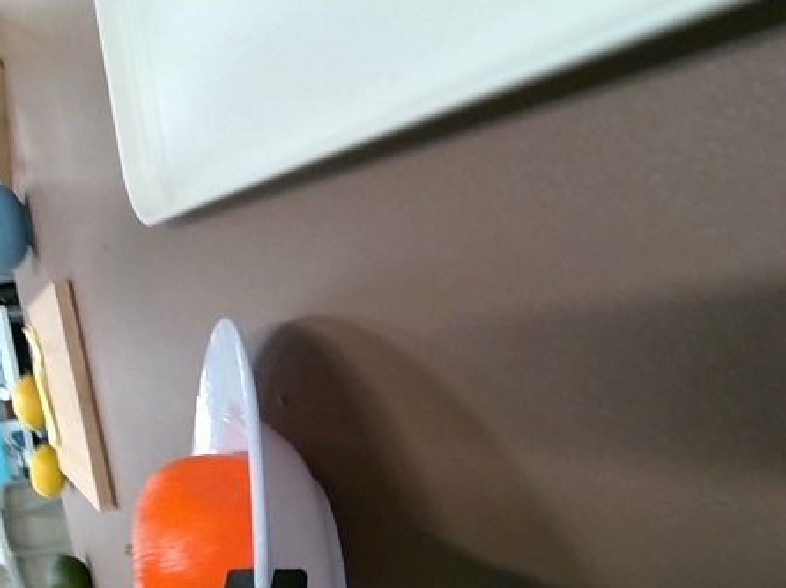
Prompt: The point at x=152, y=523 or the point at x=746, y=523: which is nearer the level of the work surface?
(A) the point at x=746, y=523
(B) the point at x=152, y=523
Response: (A) the point at x=746, y=523

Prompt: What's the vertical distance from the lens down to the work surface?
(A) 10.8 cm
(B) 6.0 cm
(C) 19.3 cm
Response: (A) 10.8 cm

